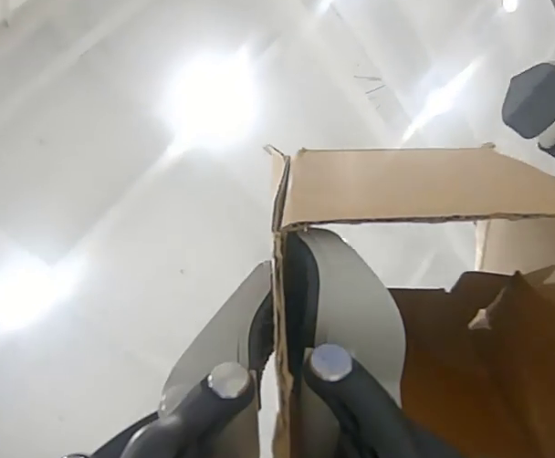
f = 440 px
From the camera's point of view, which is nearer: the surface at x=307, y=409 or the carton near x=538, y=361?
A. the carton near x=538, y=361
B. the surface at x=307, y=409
B

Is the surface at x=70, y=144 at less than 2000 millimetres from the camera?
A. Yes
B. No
B

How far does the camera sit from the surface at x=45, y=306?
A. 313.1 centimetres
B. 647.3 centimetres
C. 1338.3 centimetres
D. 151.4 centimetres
A

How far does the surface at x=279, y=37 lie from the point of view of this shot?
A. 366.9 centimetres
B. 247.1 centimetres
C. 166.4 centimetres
A

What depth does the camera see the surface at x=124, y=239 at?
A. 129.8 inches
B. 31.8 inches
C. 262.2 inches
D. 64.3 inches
A

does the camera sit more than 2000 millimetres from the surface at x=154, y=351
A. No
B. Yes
B

